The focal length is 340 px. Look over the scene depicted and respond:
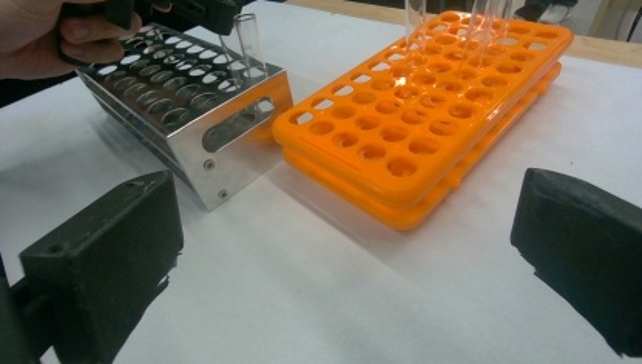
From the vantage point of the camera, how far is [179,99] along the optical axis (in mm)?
242

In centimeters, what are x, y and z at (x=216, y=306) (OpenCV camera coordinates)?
(-6.3, 7.5, 20.2)

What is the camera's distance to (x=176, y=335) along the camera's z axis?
0.633 ft

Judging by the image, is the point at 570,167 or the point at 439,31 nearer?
the point at 570,167

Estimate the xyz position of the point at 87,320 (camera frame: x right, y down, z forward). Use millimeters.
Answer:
(-41, 24, 58)

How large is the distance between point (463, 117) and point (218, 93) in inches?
6.84

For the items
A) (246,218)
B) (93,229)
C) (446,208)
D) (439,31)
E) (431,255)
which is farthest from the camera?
(439,31)

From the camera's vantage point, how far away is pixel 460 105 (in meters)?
0.230

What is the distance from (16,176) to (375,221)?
36.1 centimetres

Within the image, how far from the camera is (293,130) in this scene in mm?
236

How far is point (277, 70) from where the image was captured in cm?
25.5

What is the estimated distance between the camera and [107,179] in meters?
0.311

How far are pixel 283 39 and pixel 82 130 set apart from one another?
0.285 m

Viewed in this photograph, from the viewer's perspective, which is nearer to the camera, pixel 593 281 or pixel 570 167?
pixel 593 281

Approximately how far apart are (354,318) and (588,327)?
4.56 inches

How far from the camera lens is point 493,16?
0.803 feet

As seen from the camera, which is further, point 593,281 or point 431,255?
point 431,255

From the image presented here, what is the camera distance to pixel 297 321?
0.618 ft

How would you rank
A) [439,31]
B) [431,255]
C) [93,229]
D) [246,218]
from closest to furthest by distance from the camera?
[93,229] < [431,255] < [246,218] < [439,31]

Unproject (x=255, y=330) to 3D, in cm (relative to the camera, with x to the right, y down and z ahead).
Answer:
(-3.7, 8.4, 18.8)

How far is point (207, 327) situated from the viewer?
19.4 centimetres

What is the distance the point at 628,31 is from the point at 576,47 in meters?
1.120

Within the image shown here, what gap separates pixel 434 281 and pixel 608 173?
152 millimetres
